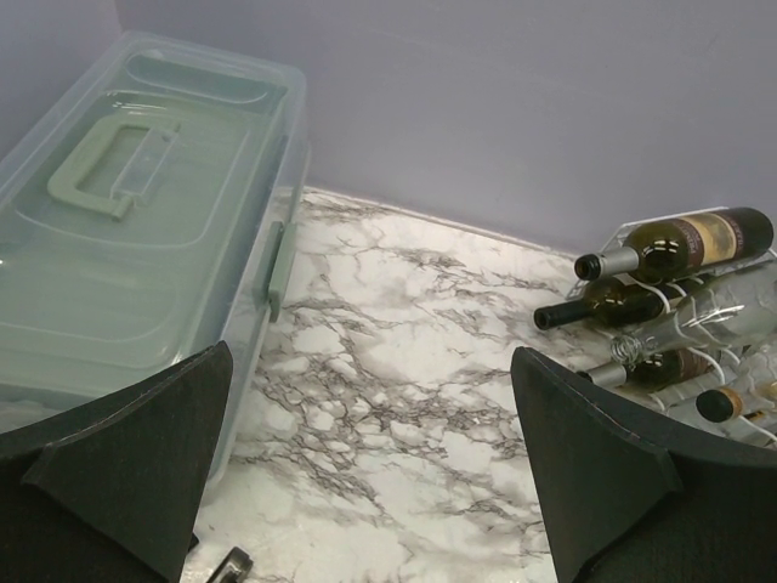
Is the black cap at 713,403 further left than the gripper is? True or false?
false
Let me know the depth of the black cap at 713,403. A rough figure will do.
42 cm
